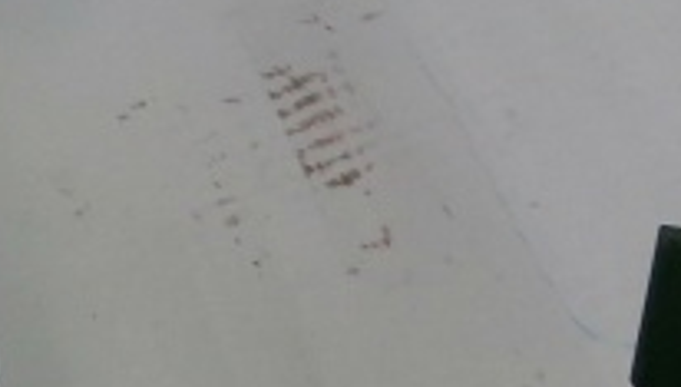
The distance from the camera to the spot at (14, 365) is 279mm.
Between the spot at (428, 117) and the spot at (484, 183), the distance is 41mm.
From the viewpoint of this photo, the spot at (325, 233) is 319mm away.
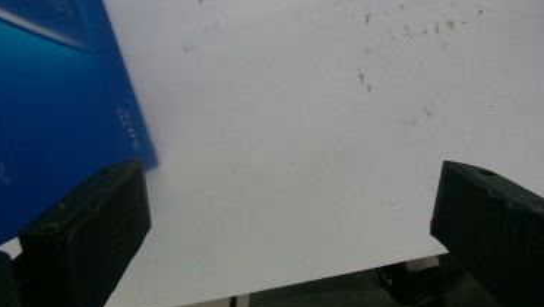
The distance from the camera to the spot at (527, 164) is 263mm.
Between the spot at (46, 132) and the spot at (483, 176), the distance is 183mm.
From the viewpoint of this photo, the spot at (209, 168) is 273mm away.
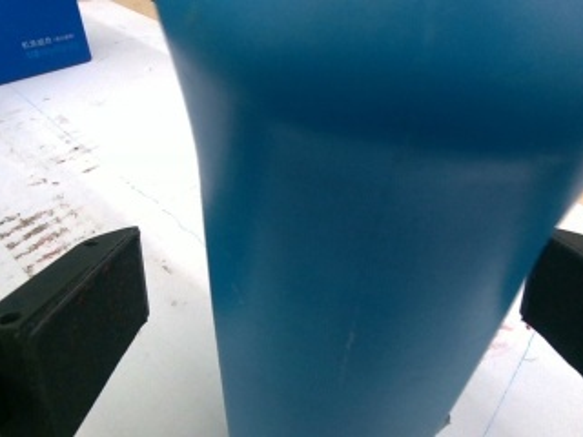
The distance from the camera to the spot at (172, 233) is 230mm.
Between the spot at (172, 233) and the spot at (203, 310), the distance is 58mm.
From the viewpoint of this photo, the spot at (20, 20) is 347mm away.
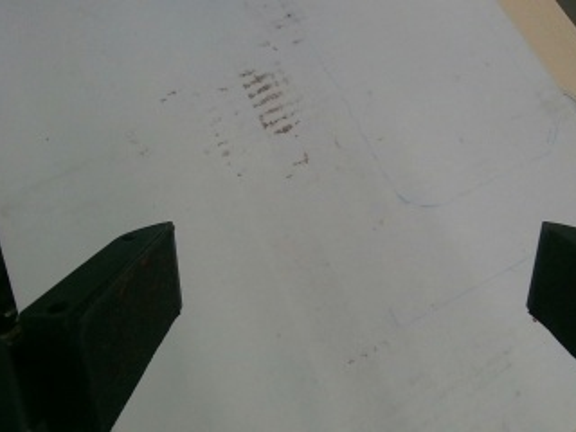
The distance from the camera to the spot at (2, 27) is 370mm.
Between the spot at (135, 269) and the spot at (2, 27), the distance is 413mm.
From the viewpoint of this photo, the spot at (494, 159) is 338mm away.
